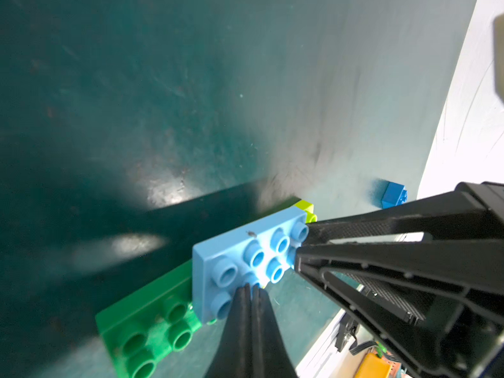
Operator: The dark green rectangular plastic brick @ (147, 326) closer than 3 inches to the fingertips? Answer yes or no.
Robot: yes
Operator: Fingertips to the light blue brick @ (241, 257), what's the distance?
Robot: 23 millimeters
